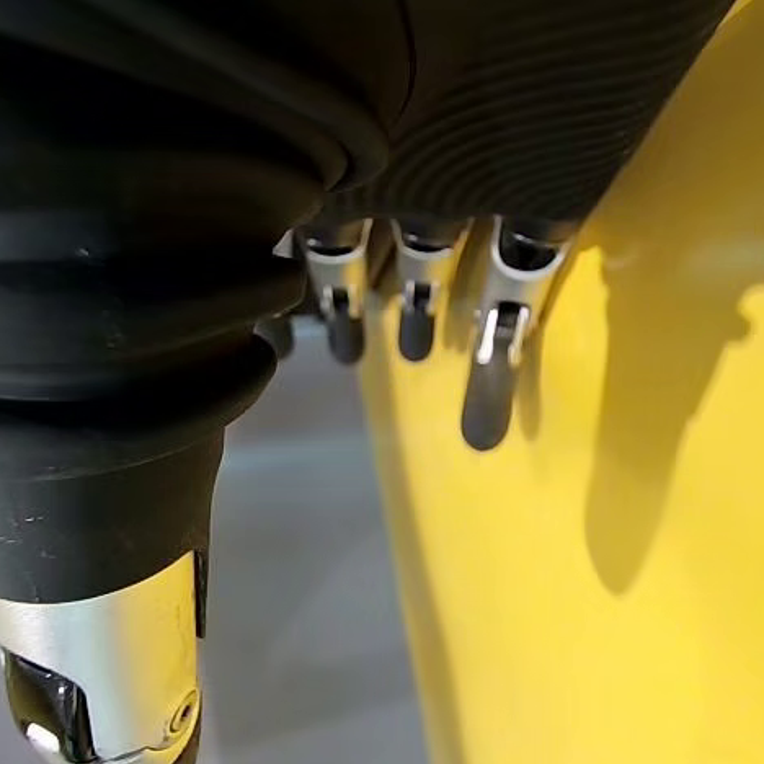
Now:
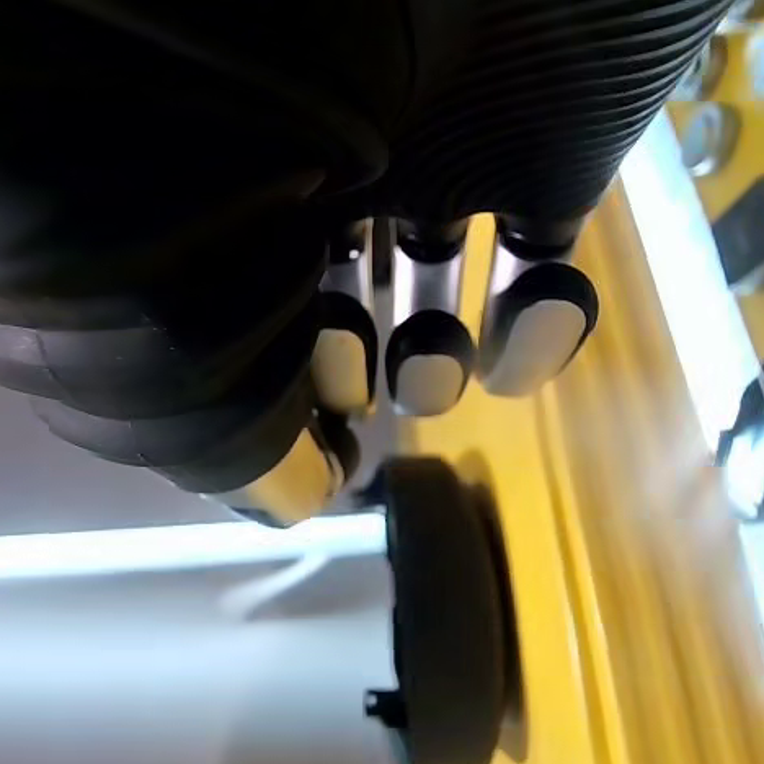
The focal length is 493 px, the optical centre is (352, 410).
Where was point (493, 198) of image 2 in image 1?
on the gripper
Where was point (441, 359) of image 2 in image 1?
moved
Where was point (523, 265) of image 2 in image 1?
on the gripper
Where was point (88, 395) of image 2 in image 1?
on the gripper
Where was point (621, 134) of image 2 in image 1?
on the gripper
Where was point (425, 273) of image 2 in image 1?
moved
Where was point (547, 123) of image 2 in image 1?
on the gripper
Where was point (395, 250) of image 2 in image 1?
on the gripper
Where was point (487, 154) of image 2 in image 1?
on the gripper
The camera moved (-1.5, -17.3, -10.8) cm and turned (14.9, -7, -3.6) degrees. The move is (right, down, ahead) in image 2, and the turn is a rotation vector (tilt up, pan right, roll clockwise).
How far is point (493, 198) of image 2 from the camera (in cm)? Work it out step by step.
In image 1: it moves with the camera, so can't triangulate
Depth ≈ 9.2 cm
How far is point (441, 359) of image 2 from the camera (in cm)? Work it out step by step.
In image 1: it moved, so can't triangulate
Depth ≈ 13.6 cm
